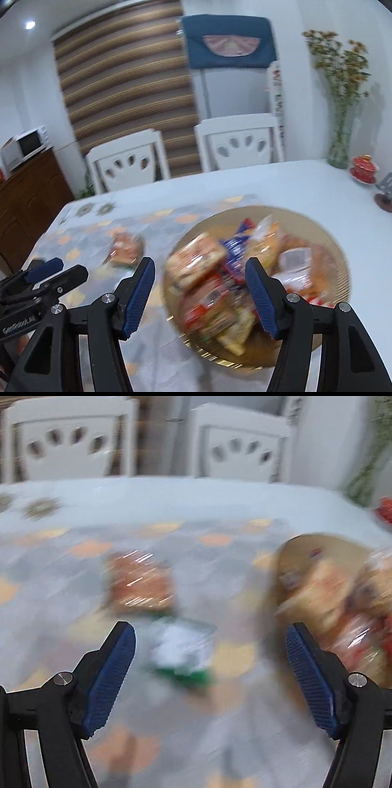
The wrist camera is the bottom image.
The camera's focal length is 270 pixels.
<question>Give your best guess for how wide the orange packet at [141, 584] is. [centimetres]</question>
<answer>7.2 centimetres</answer>
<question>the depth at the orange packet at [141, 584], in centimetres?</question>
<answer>28.6 centimetres</answer>
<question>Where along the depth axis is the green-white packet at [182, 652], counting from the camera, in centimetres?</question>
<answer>24.5 centimetres</answer>
